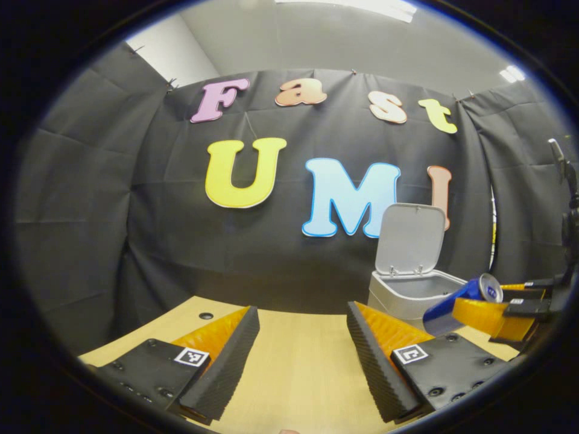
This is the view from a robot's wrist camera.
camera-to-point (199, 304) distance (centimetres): 69.1
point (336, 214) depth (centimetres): 71.2
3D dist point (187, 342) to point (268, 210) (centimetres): 67.5
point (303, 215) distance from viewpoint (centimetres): 73.0
